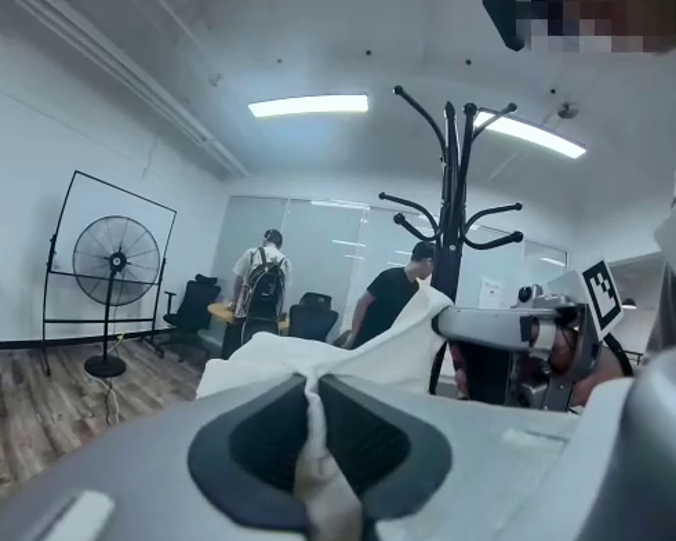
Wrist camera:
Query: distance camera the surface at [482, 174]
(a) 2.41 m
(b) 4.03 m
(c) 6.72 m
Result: (a) 2.41 m
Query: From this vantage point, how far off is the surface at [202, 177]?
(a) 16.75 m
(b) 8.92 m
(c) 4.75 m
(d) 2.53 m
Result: (d) 2.53 m
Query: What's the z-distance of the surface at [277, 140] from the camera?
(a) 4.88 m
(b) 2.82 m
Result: (b) 2.82 m
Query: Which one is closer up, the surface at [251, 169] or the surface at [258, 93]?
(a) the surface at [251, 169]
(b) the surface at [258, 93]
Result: (b) the surface at [258, 93]
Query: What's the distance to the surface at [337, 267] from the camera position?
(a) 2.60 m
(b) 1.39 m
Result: (a) 2.60 m
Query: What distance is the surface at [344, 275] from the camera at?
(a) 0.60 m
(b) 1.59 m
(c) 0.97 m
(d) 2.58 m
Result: (d) 2.58 m
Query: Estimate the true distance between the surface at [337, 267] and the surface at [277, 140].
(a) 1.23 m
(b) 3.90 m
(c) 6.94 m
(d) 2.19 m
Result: (d) 2.19 m
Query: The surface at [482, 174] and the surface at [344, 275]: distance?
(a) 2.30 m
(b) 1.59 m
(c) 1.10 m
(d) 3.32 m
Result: (a) 2.30 m
